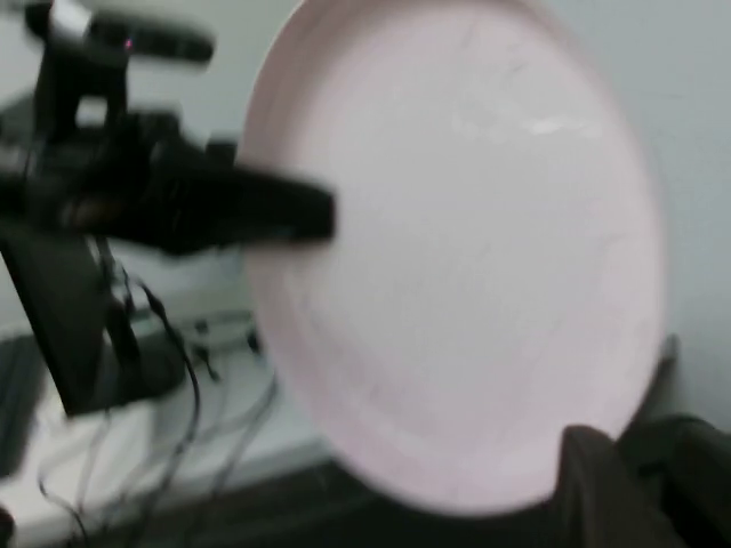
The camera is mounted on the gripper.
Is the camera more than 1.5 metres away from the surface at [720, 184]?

no

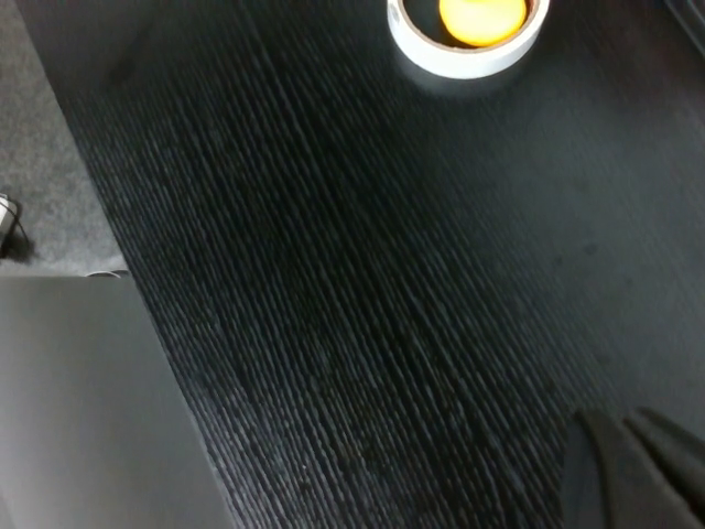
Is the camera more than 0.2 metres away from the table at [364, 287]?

yes

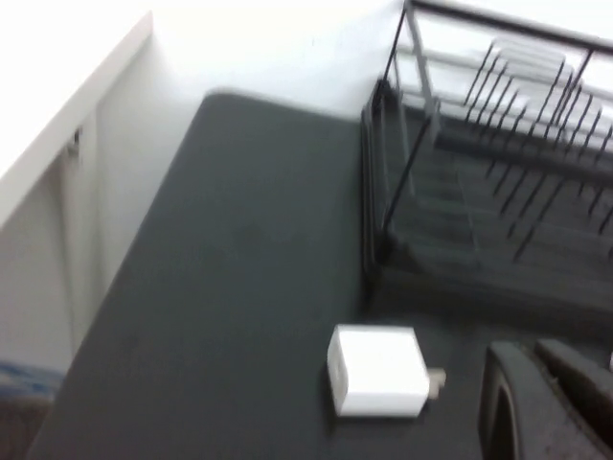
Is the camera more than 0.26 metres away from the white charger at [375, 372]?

yes

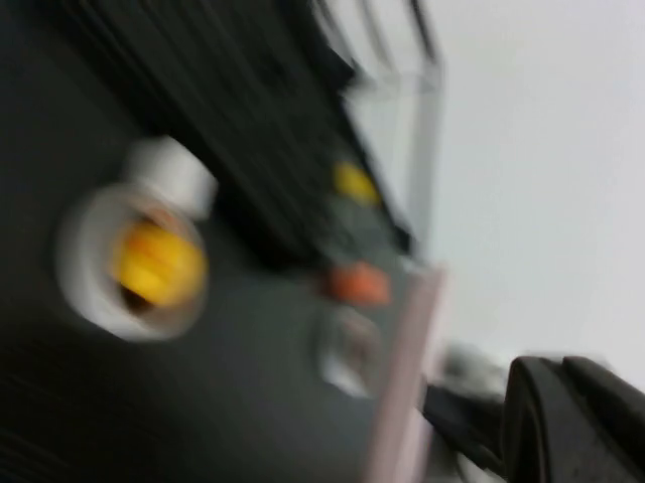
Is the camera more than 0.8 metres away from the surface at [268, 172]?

no

